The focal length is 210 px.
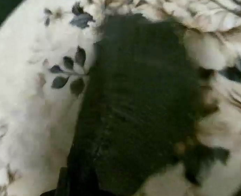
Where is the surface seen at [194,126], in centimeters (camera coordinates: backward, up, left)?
(-13.3, -1.7, -4.8)

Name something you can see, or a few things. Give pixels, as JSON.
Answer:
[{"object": "blanket", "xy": [16, 105]}]

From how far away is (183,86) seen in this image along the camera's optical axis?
13.9cm

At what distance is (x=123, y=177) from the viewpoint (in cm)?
12.8

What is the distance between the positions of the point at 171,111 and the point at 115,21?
0.075 m

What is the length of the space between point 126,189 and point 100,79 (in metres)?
0.074

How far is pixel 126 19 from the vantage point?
151mm

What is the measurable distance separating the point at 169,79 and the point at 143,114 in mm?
29

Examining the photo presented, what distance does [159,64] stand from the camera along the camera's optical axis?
0.144 meters

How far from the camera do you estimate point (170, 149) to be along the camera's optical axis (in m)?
0.132

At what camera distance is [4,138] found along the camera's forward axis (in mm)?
141

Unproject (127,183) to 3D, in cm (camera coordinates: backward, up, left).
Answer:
(-12.8, -5.3, -0.6)

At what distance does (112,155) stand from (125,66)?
0.059 meters

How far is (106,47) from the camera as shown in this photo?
148 mm

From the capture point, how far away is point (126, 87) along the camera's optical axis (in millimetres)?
142
